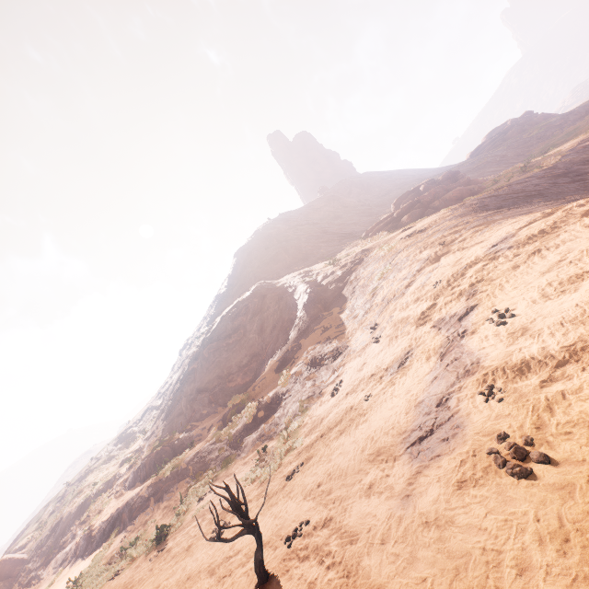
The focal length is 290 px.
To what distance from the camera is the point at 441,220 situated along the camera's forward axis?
1762 centimetres

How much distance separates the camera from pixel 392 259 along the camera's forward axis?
17328 mm

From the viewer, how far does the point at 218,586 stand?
627 cm

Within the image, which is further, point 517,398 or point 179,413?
point 179,413

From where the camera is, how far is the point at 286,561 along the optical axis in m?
5.48

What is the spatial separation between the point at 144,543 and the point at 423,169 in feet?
291

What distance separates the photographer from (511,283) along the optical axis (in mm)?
8195

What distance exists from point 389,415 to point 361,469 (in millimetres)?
1655

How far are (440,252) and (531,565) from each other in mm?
12573

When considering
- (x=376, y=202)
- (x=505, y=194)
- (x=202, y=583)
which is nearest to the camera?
(x=202, y=583)

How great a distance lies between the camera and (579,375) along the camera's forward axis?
4.48 meters

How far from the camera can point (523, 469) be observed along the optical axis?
12.3 ft

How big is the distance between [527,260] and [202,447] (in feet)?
59.8

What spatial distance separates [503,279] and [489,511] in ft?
22.9

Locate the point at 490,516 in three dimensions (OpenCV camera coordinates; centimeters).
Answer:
(239, 271, 359)

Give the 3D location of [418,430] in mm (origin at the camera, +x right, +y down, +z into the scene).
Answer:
(2615, 2868, 6223)

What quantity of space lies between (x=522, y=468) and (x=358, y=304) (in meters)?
13.6

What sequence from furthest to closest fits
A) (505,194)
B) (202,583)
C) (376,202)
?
(376,202)
(505,194)
(202,583)

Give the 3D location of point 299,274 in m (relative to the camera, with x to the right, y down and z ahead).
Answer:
(0.48, -1.86, 27.75)

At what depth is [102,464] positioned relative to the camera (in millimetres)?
35125

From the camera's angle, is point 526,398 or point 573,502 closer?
point 573,502

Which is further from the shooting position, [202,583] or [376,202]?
[376,202]

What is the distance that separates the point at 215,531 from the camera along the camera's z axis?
360 inches
